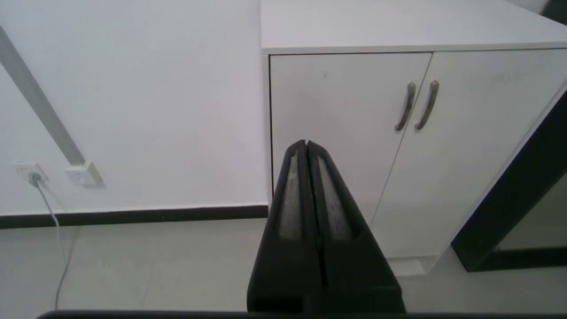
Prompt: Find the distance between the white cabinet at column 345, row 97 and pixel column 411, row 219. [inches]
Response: Roughly 16.7 in.

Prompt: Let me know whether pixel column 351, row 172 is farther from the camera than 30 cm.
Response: Yes.

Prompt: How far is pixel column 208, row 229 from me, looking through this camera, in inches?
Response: Roughly 42.3 in.

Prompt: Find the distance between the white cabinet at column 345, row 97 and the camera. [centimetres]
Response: Roughly 46.7 cm.

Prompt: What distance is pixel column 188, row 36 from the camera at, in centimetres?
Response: Roughly 65.7 cm.

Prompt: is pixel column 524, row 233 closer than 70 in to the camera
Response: Yes.

